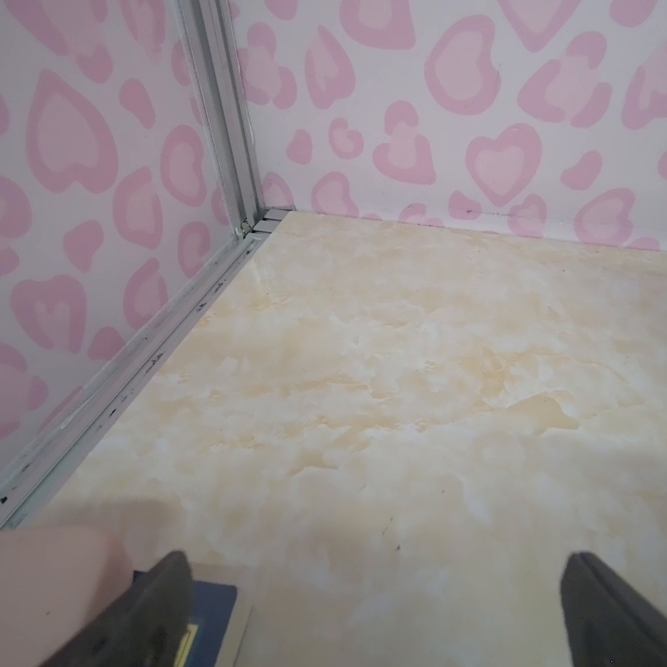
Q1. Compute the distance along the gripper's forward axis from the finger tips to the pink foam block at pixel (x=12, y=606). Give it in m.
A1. 0.026 m

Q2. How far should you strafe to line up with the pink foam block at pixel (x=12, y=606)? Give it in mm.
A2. 128 mm to the left

